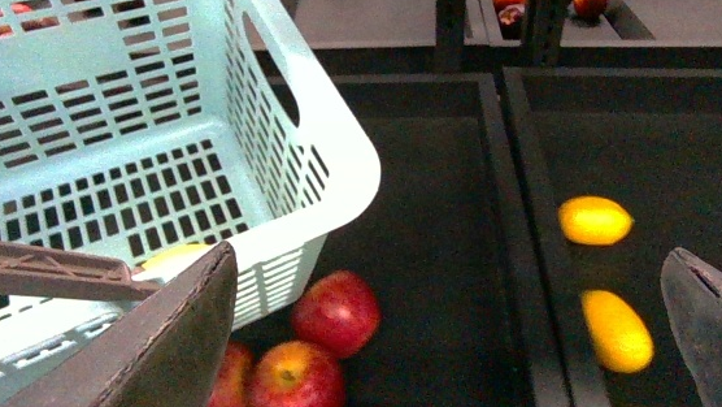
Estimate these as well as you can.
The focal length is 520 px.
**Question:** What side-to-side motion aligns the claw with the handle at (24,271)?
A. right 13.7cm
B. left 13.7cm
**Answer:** B

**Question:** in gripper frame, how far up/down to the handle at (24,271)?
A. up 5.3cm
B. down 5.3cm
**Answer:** B

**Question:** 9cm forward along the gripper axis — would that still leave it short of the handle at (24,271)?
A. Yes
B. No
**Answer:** B

